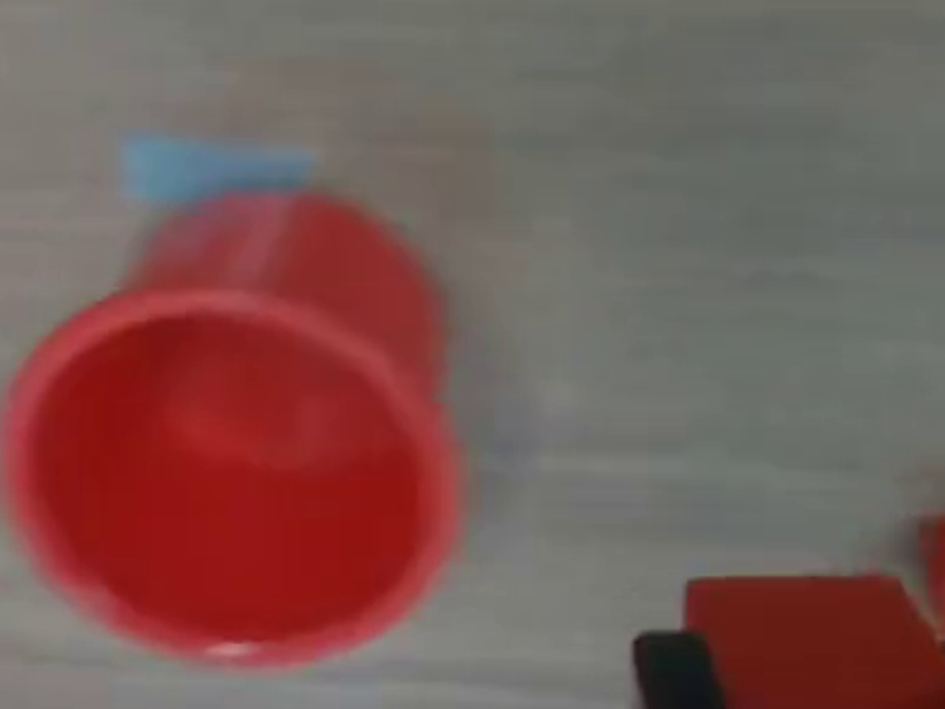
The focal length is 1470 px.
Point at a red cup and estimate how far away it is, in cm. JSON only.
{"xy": [230, 456], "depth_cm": 38.3}
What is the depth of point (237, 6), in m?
0.340
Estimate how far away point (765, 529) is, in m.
0.396
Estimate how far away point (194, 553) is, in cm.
34.8
